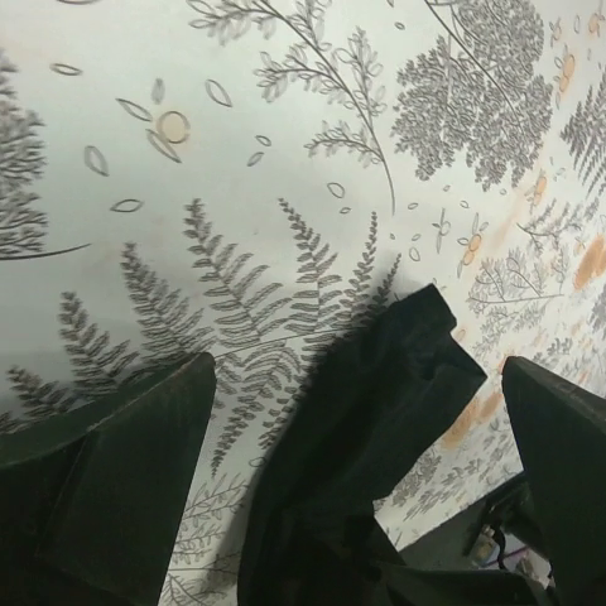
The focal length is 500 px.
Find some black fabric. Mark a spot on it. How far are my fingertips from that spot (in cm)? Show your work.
Where the fingertips would meet: pixel (357, 367), depth ≈ 14.9 cm
Black fabric: pixel (393, 385), depth ≈ 20.7 cm
Ahead = object depth - fingertip depth = 20.7 - 14.9 = 5.8 cm
Right of the fingertips ≈ 1.4 cm
Down from the fingertips ≈ 1.5 cm
Straight-line distance = √(ahead² + right² + down²) = √(5.8² + 1.4² + 1.5²) = 6.2 cm
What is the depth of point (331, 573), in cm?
20.6
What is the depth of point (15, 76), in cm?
9.1
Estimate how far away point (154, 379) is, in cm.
11.9
